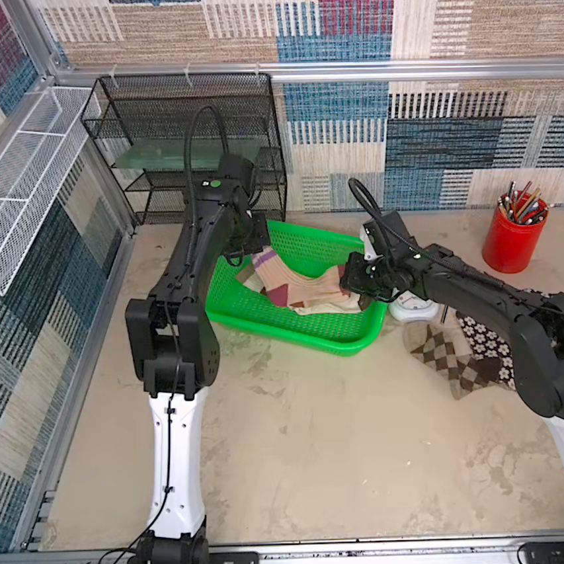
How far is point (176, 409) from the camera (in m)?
0.634
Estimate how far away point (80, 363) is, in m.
1.038
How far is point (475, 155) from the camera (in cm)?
115.2
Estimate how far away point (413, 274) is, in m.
0.751
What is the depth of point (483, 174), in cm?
119.4
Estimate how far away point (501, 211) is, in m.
1.013
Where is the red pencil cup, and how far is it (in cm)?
(512, 233), 101.0 cm
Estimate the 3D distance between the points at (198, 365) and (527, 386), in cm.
40.1
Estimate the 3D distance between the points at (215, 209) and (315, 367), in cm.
39.2
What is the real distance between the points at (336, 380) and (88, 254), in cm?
61.2
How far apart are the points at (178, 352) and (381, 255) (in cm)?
35.5
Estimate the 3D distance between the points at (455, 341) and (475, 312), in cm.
35.5
